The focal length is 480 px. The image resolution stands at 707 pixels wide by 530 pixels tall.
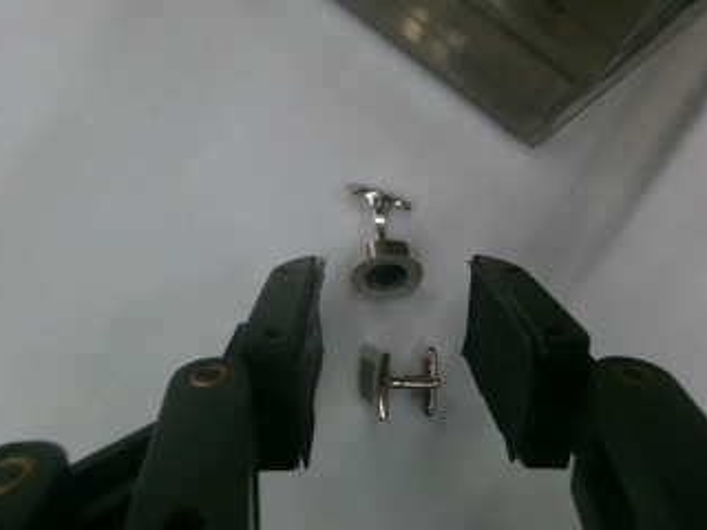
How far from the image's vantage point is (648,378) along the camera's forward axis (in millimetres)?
67

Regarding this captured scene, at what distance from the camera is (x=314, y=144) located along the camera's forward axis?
129 millimetres

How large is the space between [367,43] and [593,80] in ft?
0.202

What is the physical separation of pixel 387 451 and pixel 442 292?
0.148 ft

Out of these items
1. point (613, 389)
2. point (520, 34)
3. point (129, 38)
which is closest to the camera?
point (613, 389)

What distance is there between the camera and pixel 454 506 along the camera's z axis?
129 mm

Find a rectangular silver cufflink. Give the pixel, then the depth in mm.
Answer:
(394,383), 122 mm

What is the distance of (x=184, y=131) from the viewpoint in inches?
5.04

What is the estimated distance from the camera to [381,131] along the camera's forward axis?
0.423 feet

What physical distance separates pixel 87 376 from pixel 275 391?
0.085 m

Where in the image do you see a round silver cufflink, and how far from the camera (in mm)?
(385, 270), 120 mm

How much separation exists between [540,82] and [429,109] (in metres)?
0.033

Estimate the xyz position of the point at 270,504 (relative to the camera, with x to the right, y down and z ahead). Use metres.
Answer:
(-0.022, 0.064, 0.128)

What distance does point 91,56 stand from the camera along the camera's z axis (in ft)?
0.419

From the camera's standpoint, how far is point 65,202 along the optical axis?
0.418ft

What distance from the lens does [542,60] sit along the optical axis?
0.096 m

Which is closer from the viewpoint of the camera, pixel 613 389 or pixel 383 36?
pixel 613 389

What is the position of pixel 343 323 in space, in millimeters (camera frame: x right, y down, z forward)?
(-3, 16, 128)

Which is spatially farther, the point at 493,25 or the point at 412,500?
the point at 412,500
